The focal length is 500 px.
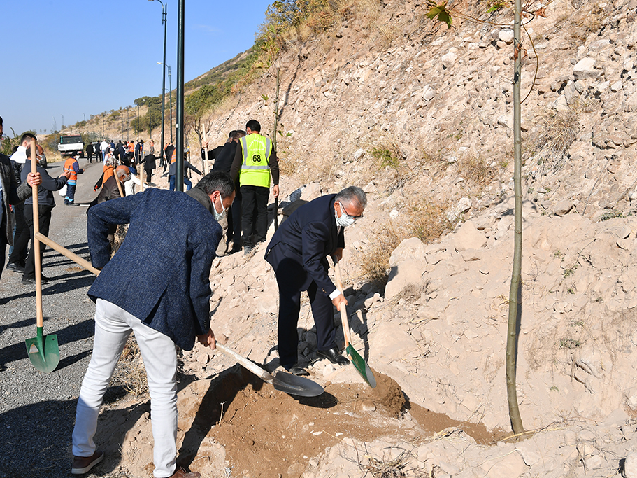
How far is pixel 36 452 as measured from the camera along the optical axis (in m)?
3.38

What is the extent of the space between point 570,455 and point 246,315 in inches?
171

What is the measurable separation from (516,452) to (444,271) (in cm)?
225

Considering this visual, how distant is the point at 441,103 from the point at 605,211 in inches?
171

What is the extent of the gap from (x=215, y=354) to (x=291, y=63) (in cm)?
1190

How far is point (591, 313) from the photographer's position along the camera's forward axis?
3851mm

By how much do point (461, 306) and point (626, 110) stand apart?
9.88ft

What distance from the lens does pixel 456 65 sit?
8.62m

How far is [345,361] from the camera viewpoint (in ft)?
14.6

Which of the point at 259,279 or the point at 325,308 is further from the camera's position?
the point at 259,279

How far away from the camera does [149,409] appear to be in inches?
149

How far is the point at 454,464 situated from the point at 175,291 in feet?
6.44

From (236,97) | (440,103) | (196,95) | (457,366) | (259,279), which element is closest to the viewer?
(457,366)

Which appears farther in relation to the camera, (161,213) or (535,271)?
(535,271)

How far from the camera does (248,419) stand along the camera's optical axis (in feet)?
12.4

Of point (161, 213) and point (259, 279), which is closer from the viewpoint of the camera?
point (161, 213)

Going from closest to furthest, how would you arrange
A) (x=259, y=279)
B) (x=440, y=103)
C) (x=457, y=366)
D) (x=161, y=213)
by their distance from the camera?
(x=161, y=213), (x=457, y=366), (x=259, y=279), (x=440, y=103)

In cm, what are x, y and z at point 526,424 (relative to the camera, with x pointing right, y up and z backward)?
(154, -138, -364)

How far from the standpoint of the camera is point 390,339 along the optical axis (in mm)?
4496

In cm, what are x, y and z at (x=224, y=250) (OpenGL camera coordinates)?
(-155, -19, -817)

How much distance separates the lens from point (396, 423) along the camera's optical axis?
3.77 m

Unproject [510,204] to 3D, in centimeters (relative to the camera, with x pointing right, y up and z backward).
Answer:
(211, 38, -537)

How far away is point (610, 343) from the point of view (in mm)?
3614
